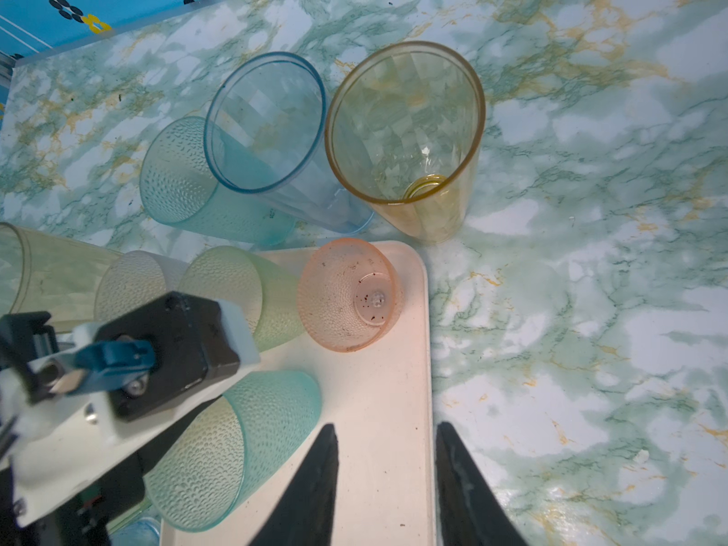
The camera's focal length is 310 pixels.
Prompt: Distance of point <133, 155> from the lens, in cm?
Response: 43.2

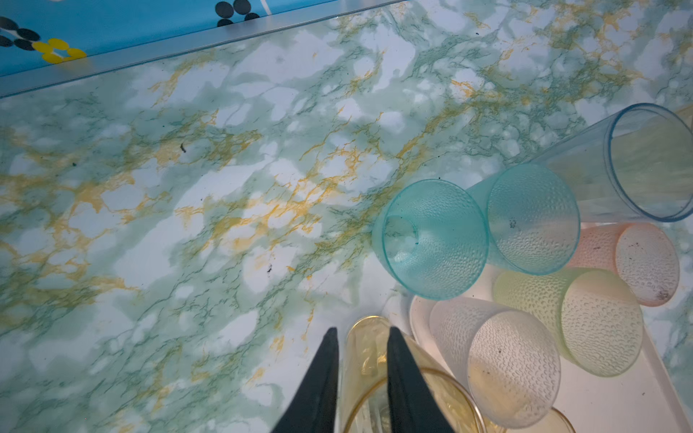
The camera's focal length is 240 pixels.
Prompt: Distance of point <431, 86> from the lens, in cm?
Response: 31.6

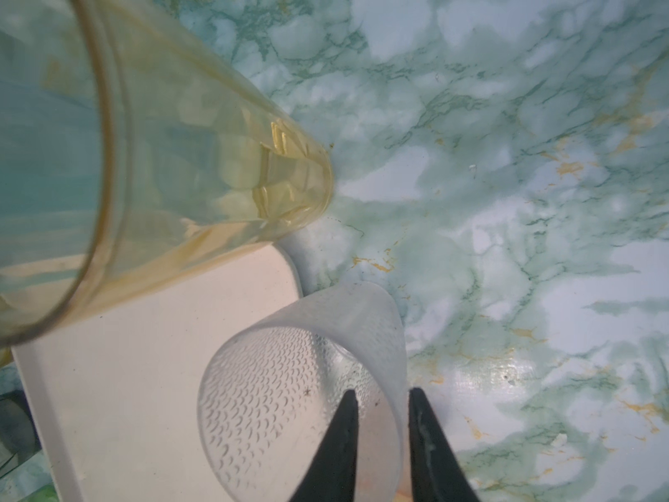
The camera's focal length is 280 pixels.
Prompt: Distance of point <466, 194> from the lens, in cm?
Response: 15.8

